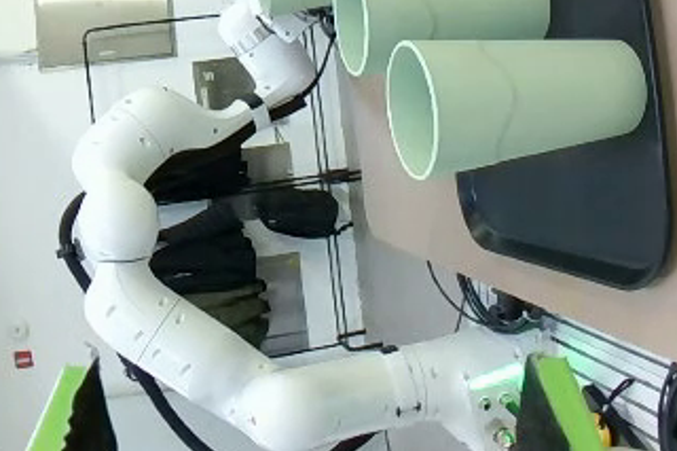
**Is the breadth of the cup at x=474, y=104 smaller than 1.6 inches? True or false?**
false

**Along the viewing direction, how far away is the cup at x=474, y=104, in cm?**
43.5

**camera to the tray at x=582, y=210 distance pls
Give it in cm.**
57.5

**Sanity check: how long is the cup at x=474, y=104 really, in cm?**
17.2

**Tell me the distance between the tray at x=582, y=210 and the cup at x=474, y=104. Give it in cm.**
19.8

